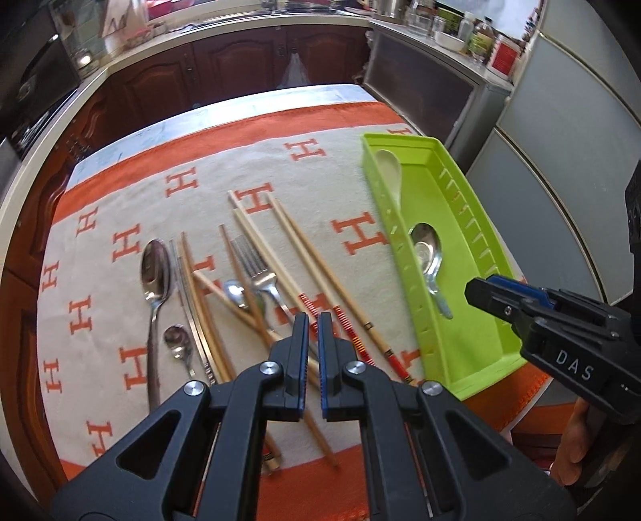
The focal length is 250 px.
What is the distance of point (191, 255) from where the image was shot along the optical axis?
0.23m

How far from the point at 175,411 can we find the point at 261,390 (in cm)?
2.9

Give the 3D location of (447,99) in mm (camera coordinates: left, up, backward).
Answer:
(-411, 466, -568)

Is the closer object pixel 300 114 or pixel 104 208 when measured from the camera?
pixel 104 208

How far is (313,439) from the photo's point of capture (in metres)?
0.16

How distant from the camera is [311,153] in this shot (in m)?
0.32

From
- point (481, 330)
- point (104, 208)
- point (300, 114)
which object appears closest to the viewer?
point (481, 330)

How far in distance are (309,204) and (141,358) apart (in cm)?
24.3

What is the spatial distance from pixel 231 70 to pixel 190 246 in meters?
0.89

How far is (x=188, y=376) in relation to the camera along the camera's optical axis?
177mm

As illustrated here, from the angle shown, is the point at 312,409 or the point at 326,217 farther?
the point at 326,217

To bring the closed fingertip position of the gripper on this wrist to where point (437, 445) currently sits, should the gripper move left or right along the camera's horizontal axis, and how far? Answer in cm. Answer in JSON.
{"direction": "right", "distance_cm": 3.1}

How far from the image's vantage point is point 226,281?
223 millimetres

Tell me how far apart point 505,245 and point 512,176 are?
37.1cm

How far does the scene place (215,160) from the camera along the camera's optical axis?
1.000ft

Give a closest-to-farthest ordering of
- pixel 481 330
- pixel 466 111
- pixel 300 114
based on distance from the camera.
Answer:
pixel 481 330
pixel 300 114
pixel 466 111

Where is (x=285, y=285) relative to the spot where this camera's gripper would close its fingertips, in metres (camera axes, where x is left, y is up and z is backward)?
(0.025, 0.004, -0.090)

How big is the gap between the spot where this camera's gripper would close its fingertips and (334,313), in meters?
0.09

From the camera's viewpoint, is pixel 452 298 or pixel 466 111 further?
pixel 466 111

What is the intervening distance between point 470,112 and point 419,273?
638 mm

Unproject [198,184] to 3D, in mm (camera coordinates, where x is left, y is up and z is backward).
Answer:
(146, 85, -281)

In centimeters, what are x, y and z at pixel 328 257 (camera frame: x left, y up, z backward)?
(-1.4, -0.6, -24.2)

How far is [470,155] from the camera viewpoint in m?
0.64

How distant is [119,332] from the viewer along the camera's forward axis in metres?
0.19

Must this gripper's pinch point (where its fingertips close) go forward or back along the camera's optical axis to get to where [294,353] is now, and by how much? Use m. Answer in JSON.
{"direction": "back", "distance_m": 0.044}

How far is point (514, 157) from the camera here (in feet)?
1.45

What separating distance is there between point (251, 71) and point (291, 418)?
1081 mm
